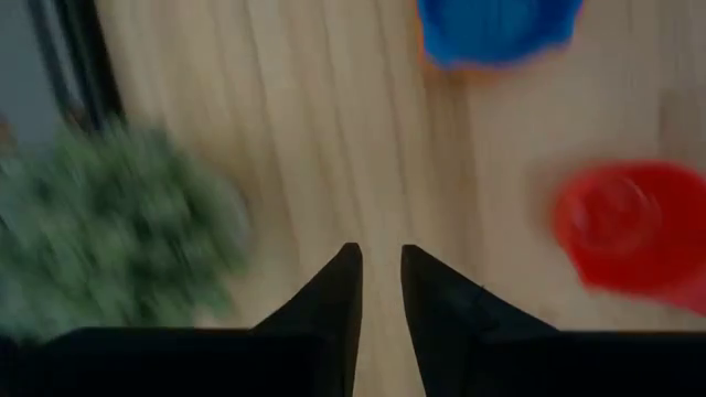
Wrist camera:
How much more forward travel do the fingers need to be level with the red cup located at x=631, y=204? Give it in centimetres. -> About 11.0 cm along the axis.
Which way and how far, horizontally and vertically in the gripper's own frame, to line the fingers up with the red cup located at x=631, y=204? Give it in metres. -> You'd move 0.161 m right and 0.021 m down.
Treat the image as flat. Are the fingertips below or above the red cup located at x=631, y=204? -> The fingertips appear below the red cup located at x=631, y=204 in the image.
